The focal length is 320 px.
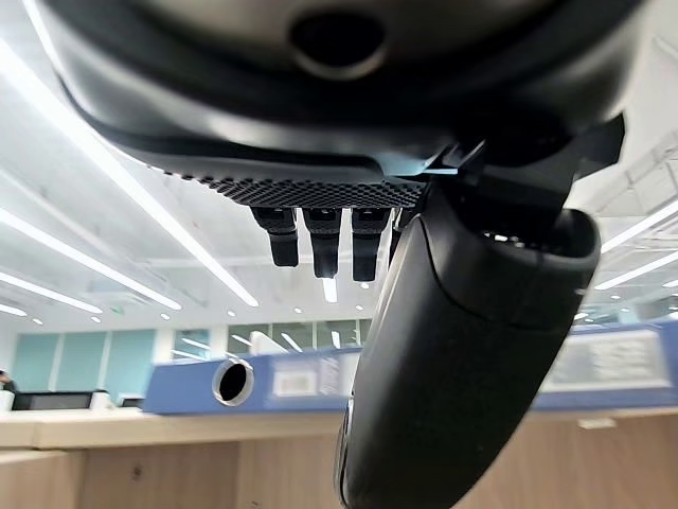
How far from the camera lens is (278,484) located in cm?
47.0

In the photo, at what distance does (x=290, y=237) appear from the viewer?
6.10 inches

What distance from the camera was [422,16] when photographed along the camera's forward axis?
0.127 ft

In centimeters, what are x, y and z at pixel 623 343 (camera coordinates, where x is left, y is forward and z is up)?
(-13.0, 15.6, -3.6)

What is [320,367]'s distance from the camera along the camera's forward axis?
19.3 cm

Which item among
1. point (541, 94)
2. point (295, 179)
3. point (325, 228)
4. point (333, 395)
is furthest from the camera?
point (333, 395)

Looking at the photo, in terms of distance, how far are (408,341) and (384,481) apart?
36 millimetres

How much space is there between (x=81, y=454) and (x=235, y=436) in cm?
9.5

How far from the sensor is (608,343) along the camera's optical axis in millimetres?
159

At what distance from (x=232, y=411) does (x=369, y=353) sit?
181 millimetres

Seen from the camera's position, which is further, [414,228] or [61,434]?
[61,434]

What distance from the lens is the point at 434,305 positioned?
0.06 meters

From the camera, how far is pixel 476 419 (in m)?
0.06

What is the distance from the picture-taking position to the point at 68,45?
43mm

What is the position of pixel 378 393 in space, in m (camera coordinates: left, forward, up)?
(-0.005, 0.068, -0.027)

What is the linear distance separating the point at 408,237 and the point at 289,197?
3.9cm

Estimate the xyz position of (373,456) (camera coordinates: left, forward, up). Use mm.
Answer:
(-4, 71, -42)

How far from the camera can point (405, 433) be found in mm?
67

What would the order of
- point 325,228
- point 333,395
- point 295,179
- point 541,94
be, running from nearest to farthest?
point 541,94 < point 295,179 < point 325,228 < point 333,395

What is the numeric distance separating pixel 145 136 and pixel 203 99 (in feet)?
0.05

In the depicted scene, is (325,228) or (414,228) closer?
(414,228)

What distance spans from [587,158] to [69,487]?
29.4cm

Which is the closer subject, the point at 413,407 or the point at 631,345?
the point at 413,407
